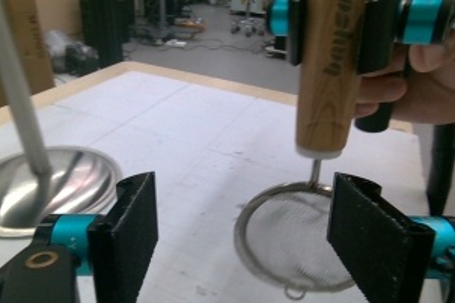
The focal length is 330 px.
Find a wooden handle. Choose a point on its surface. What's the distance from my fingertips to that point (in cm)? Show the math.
Where the fingertips would meet: at (240, 202), depth ≈ 11.4 cm
Wooden handle: at (329, 85), depth ≈ 11.3 cm
Ahead = object depth - fingertip depth = 11.3 - 11.4 = -0.1 cm
Right of the fingertips ≈ 3.1 cm
Down from the fingertips ≈ -4.1 cm
Total distance = √(ahead² + right² + down²) = √((-0.1)² + 3.1² + (-4.1)²) = 5.1 cm
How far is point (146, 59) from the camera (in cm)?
293.0
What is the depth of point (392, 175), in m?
0.382
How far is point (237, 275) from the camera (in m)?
0.252
